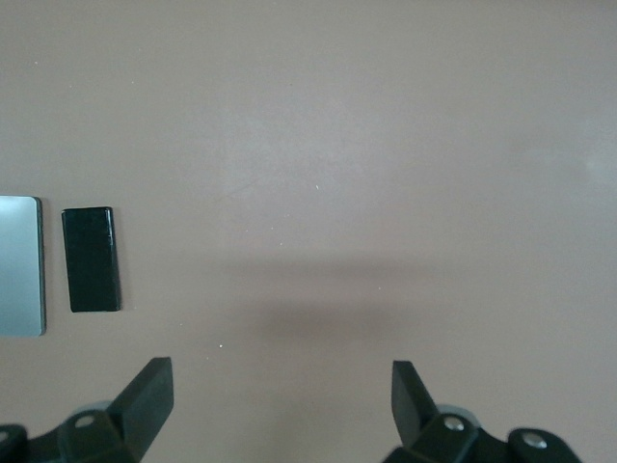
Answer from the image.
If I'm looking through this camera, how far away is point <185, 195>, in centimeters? Maybe 55.5 centimeters.
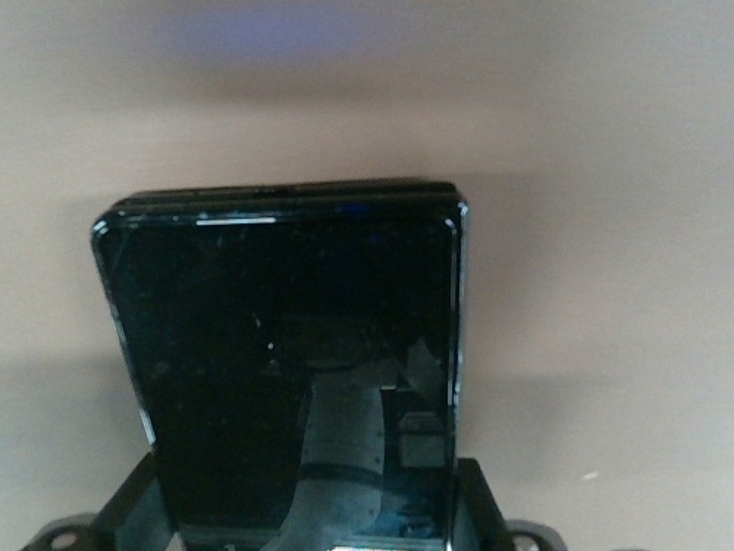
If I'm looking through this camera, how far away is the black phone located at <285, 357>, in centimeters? Maybe 11.9 centimeters.
